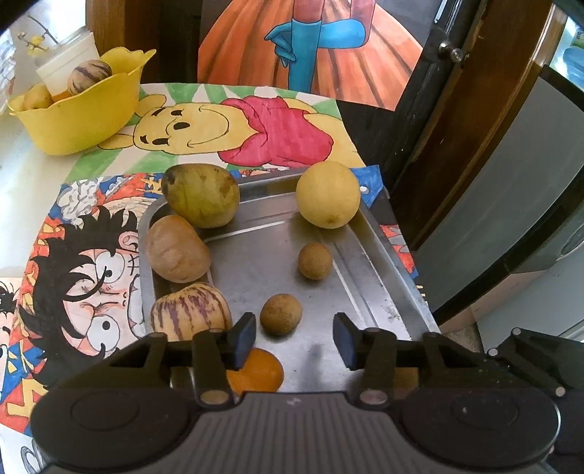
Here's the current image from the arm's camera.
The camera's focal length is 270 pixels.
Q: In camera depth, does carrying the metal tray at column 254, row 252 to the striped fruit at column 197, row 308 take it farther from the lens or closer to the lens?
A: closer
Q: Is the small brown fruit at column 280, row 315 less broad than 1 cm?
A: No.
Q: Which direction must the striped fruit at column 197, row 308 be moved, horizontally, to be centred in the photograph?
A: right
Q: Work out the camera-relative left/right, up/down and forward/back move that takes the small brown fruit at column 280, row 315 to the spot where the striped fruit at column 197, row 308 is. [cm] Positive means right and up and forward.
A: -4.3, 1.1, -3.6
